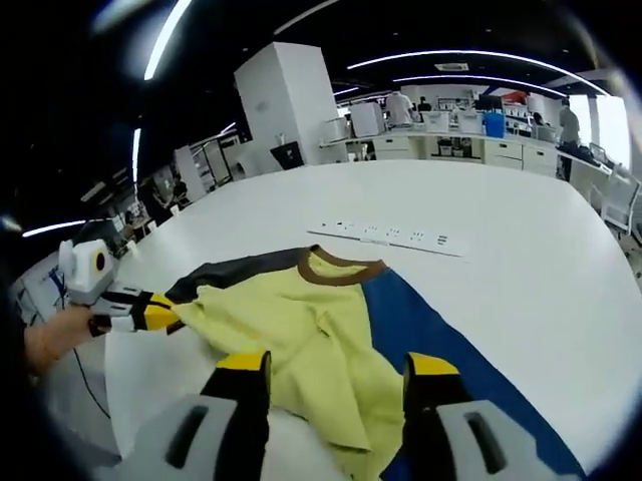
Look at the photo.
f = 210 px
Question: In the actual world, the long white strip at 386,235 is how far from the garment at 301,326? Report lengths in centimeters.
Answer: 21 centimeters

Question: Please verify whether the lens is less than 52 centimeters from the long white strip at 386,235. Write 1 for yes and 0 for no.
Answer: 1

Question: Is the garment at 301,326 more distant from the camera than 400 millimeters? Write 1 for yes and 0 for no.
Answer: 0

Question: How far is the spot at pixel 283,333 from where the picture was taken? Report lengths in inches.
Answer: 8 inches

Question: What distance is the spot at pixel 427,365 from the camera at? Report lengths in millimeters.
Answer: 84 millimeters

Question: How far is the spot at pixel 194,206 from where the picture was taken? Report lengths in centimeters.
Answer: 128 centimeters

